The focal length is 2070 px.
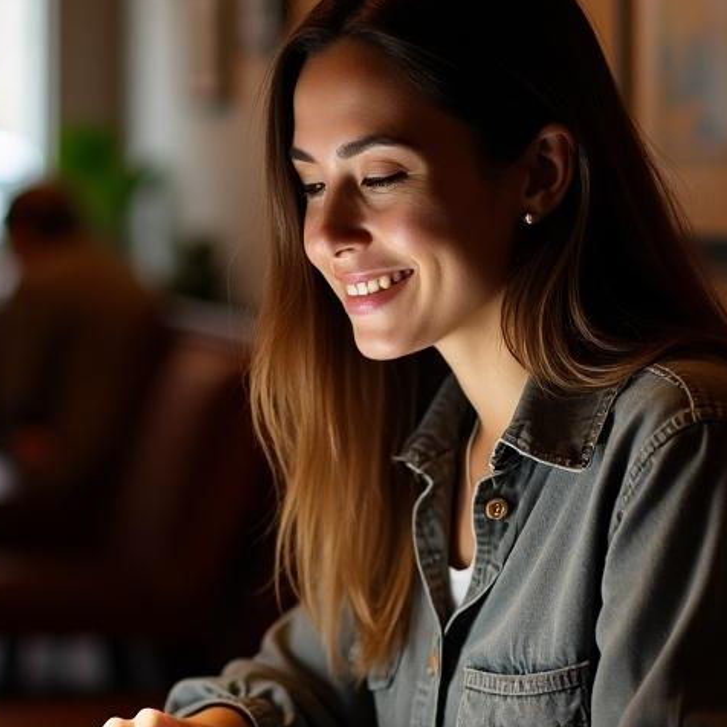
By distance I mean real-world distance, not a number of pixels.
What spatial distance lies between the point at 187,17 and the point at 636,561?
5015 millimetres

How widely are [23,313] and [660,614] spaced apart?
3.51m

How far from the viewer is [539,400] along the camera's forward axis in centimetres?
161

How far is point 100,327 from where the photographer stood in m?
4.66

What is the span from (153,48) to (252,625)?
349cm

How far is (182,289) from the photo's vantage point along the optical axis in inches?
238

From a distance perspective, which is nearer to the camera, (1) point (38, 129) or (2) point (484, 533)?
(2) point (484, 533)

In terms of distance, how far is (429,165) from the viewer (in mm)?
1654

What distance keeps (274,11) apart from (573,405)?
12.5 ft

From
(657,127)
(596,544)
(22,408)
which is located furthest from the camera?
(22,408)

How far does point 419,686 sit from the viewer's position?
1.74 m

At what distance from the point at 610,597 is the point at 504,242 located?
355mm

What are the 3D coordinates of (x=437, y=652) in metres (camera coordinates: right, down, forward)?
(0.06, 0.24, 1.71)

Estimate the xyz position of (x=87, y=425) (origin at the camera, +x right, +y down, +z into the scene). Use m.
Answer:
(-0.60, 0.13, 4.49)

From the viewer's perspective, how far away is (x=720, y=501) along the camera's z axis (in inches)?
55.8

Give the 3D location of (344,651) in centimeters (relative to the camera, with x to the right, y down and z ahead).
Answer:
(-2, 26, 186)

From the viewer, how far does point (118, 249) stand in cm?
668

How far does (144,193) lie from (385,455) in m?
5.04

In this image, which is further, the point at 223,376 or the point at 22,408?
the point at 22,408

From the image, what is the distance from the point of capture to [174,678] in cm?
392

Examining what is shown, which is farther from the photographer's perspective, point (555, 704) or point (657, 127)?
point (657, 127)

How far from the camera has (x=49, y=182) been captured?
526 cm

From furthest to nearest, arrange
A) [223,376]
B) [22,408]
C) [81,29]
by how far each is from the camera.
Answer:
[81,29]
[22,408]
[223,376]
